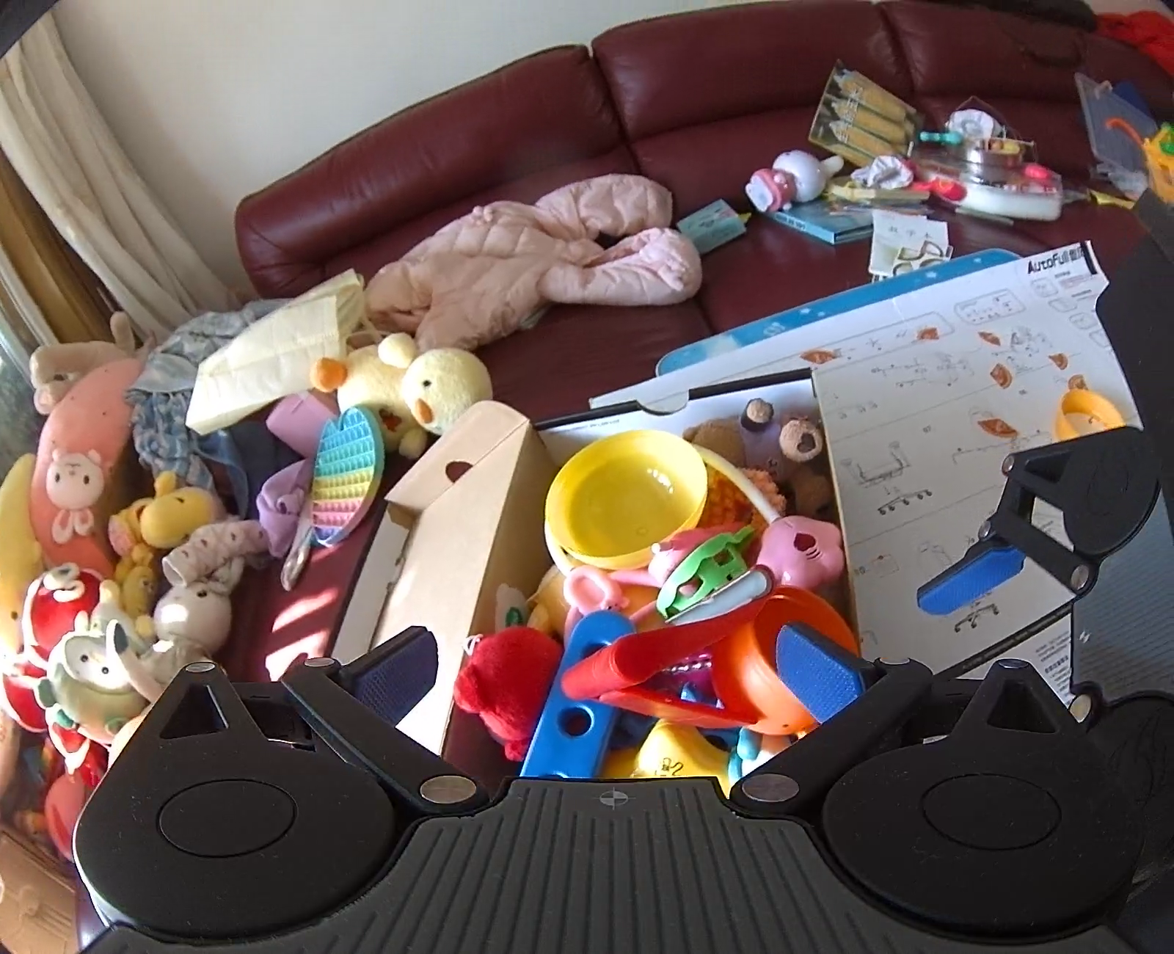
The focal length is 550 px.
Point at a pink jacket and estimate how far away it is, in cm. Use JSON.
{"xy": [543, 257], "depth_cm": 84.6}
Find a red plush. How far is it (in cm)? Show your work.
Location: (507, 682)
Edge pixels: (459, 671), (545, 703)
Apparent span = sqrt((545 - 459)^2 + (703 - 671)^2) = 92 px
True span ≈ 5.0 cm
Distance = focal length * true span / apparent span = 550 * 5.0 / 92 = 29.9 cm
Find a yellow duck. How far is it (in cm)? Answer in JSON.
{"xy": [417, 382], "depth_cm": 60.7}
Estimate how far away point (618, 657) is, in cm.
18.9
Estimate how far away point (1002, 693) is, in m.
0.073
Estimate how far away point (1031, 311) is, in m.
0.506
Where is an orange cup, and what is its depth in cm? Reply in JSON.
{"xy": [756, 660], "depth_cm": 21.9}
